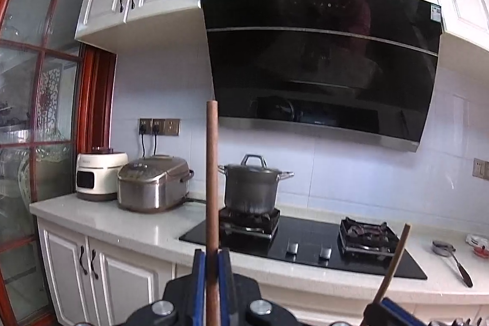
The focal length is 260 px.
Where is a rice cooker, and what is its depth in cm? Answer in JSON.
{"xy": [153, 185], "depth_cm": 101.0}
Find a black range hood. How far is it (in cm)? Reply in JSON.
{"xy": [318, 63], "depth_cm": 81.3}
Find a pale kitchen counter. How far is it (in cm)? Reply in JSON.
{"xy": [129, 219], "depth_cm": 95.1}
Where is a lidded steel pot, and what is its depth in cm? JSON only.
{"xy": [251, 185], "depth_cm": 86.0}
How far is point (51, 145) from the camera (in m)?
1.246
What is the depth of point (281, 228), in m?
0.958
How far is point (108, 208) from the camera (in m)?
1.075
